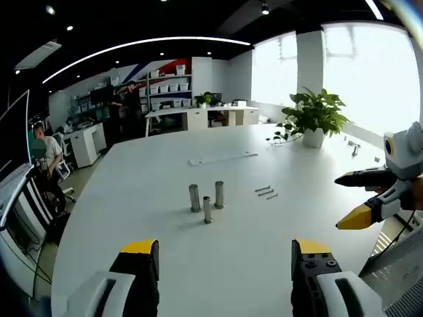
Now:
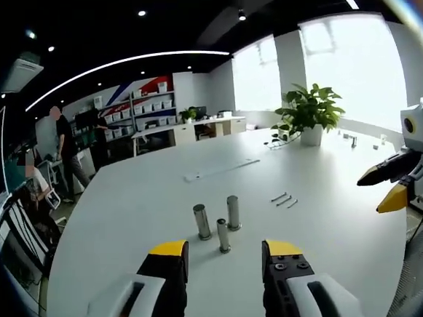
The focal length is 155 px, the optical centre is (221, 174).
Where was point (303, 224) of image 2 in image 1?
[275, 213]
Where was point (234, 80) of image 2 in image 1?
[253, 71]
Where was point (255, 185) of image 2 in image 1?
[246, 176]
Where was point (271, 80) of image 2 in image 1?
[288, 76]
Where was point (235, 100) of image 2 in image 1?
[251, 91]
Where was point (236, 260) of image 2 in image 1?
[214, 230]
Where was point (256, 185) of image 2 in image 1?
[247, 175]
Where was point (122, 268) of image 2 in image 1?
[128, 227]
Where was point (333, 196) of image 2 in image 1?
[313, 197]
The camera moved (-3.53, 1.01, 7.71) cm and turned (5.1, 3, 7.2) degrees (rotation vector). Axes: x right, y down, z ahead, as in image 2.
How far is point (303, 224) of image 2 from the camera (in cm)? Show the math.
Match in image 1: (275, 213)
Lens distortion: too large to triangulate
Depth by eye ~ 25.5 cm
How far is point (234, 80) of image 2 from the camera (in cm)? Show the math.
Match in image 1: (253, 71)
Lens distortion: too large to triangulate
Depth by eye ~ 411.4 cm
